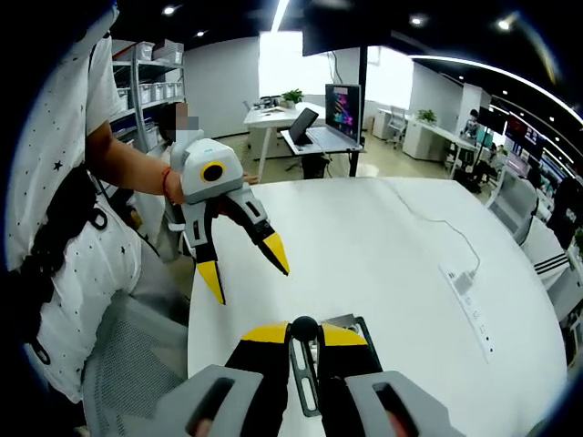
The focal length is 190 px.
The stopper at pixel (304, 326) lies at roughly 11.2 centimeters from the camera.
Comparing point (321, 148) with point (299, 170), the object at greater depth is point (299, 170).
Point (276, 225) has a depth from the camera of 49.3 centimeters.
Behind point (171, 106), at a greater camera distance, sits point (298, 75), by 239.6 centimeters.
